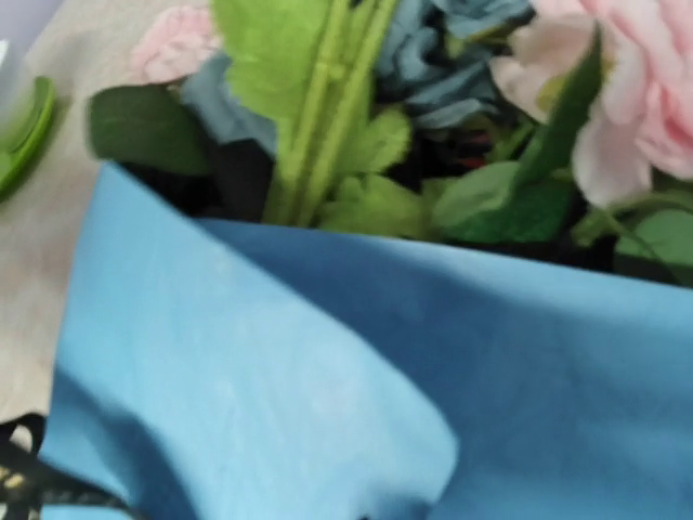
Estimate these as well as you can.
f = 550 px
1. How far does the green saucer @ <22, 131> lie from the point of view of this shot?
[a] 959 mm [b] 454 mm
b
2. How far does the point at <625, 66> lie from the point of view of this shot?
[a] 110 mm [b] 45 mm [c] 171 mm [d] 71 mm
a
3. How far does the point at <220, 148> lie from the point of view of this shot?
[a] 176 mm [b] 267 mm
a
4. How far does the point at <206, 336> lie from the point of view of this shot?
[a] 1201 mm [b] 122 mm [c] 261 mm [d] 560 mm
b
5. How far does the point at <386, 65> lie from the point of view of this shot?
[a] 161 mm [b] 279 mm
a
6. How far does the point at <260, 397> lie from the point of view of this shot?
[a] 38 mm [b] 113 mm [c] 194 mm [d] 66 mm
b
